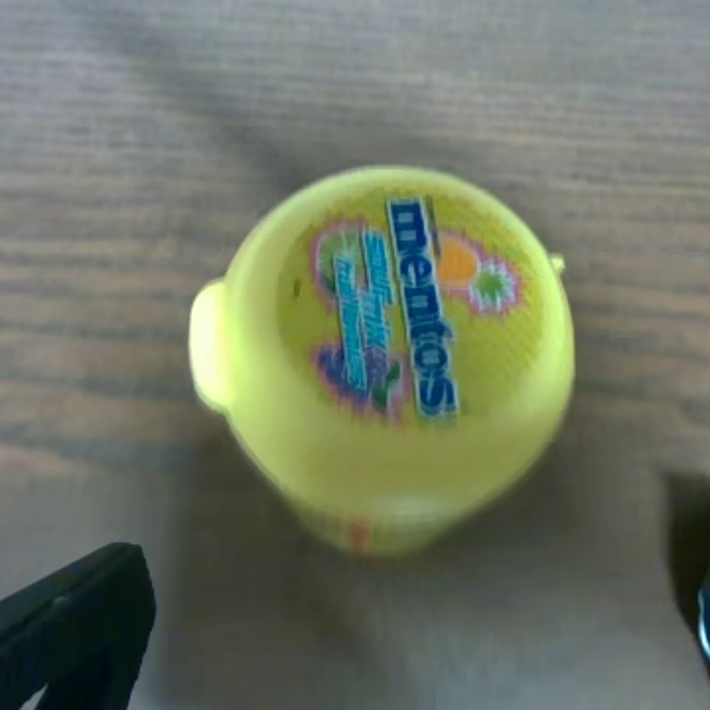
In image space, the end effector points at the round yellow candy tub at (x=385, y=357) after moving up.
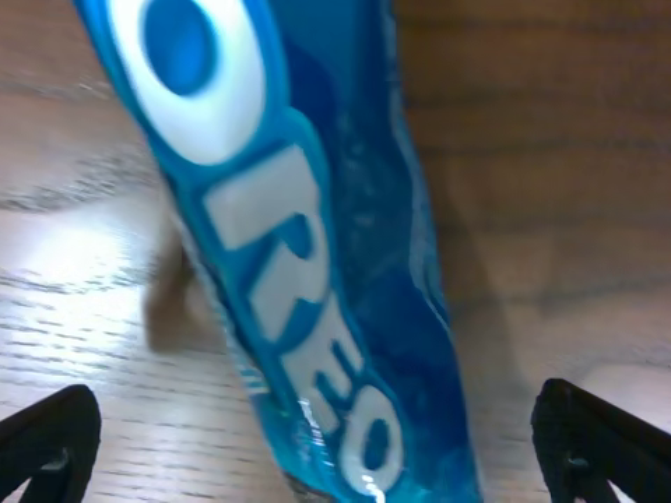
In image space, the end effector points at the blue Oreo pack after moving up.
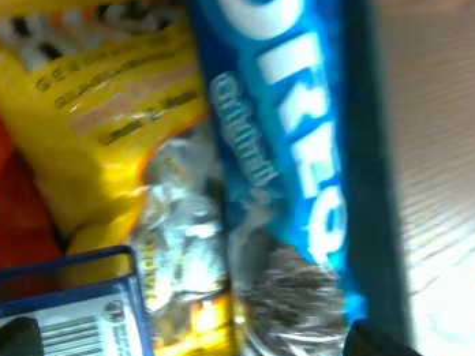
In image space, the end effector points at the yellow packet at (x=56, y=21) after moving up.
